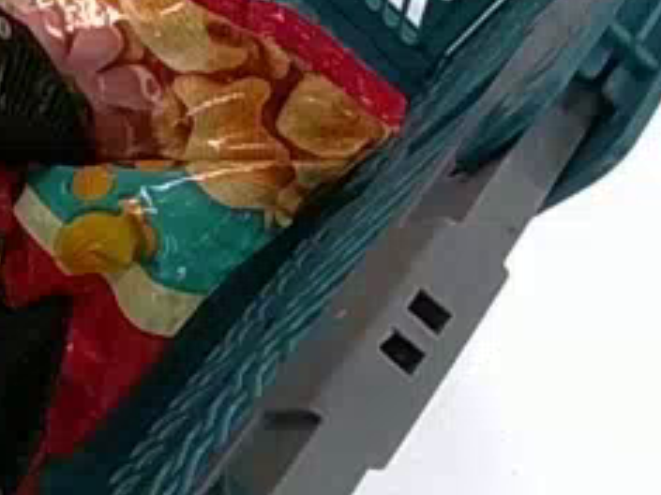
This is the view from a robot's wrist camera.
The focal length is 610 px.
real distance the point at (502, 341) to the point at (347, 426) ... 17 centimetres
more remote of the point at (597, 288) and the point at (496, 237) ... The point at (597, 288)
estimated 3D distance, the point at (395, 383) to the point at (597, 288) ... 21 centimetres
the point at (395, 383) depth from viewpoint ... 10 centimetres
